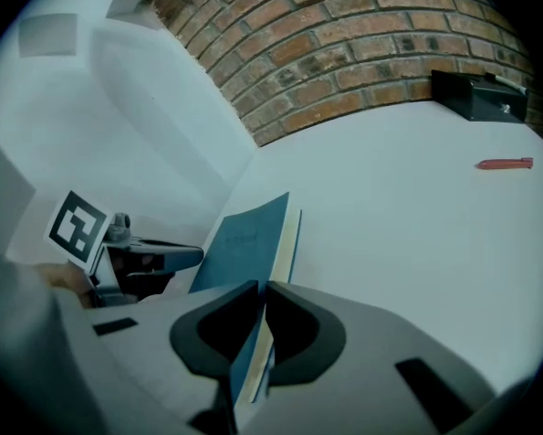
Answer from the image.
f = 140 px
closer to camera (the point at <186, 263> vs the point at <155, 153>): the point at <186, 263>
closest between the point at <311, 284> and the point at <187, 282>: the point at <311, 284>
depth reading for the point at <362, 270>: 10.5 cm
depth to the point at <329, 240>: 13.8 cm
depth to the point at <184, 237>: 26.3 cm
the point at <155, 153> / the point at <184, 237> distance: 18.6 cm
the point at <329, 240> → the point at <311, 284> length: 4.8 cm
